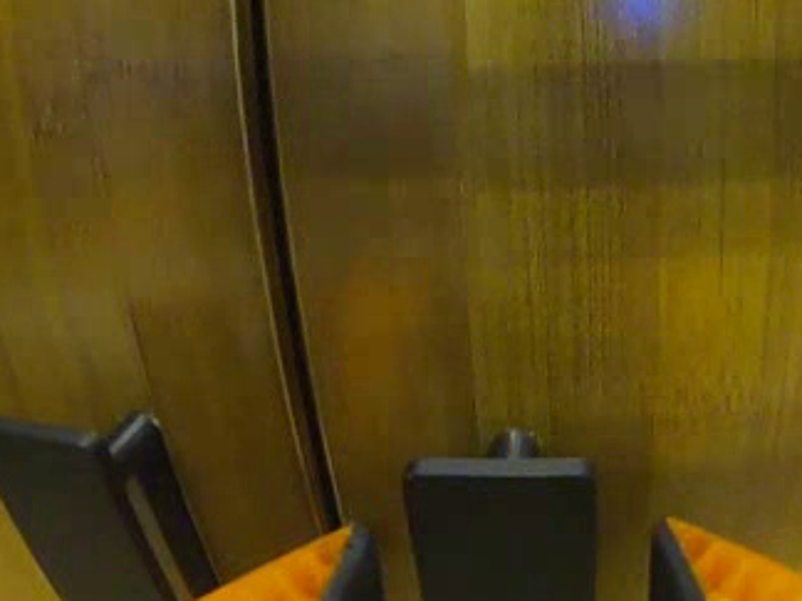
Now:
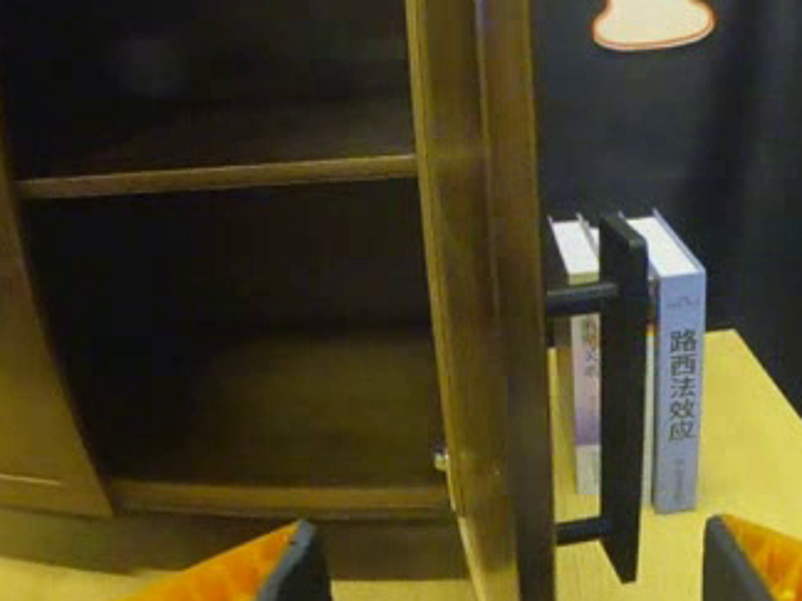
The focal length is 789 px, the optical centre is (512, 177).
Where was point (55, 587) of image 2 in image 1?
hidden
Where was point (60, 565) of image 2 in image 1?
hidden
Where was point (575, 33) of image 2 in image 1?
out of view
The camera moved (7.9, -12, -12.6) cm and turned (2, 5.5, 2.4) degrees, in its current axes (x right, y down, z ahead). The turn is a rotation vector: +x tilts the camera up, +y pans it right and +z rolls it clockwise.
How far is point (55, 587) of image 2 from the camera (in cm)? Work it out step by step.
In image 1: hidden, so can't triangulate
Estimated depth ≈ 50.9 cm
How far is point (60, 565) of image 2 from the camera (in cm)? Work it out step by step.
In image 1: hidden, so can't triangulate
Estimated depth ≈ 54.2 cm
